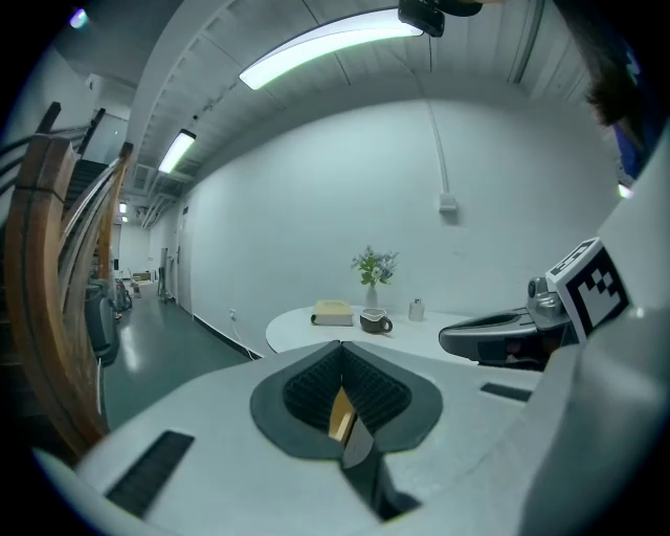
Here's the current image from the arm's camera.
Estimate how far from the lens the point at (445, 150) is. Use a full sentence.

The distance between the lens and the point at (445, 150) is 69.9 cm.

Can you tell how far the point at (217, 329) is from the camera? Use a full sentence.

The depth at the point at (217, 329) is 153.7 cm.

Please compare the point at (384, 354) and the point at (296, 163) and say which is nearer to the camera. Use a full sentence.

Measured from the camera, the closer of the point at (384, 354) and the point at (296, 163) is the point at (384, 354).

